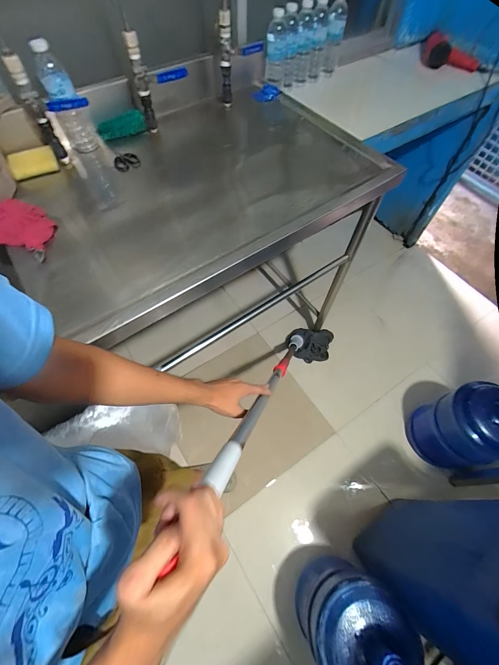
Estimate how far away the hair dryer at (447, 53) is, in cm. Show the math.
Edges: (430, 34), (479, 70)
True size ~ 22.8 cm
Size in the image = sqrt((479 - 430)**2 + (70 - 34)**2) = 61 px
Focal length ~ 290 px
Depth = focal length * true size / size in the image = 290 * 22.8 / 61 = 108.4 cm
